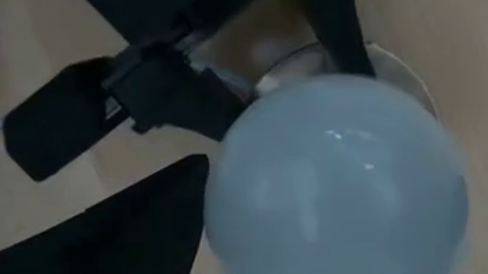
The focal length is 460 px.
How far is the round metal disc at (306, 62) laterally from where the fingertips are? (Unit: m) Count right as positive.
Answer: -0.014
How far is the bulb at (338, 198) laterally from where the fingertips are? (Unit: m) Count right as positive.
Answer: -0.005
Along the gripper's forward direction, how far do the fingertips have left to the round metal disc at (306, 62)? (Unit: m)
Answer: 0.135
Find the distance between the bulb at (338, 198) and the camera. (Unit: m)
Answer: 0.095
